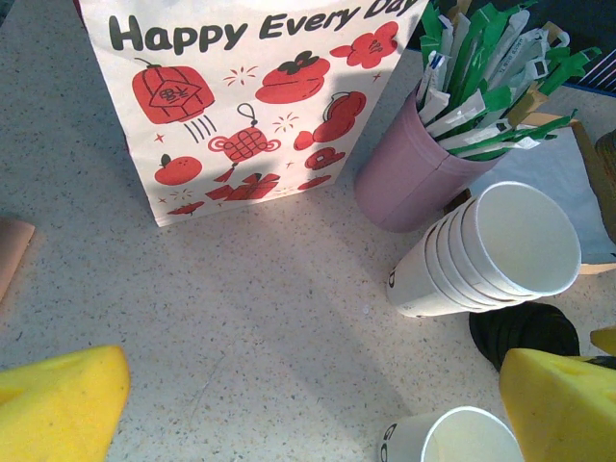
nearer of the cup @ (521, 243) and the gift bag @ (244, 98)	the gift bag
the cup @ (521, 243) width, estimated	0.087 m
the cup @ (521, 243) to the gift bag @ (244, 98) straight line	0.245 m
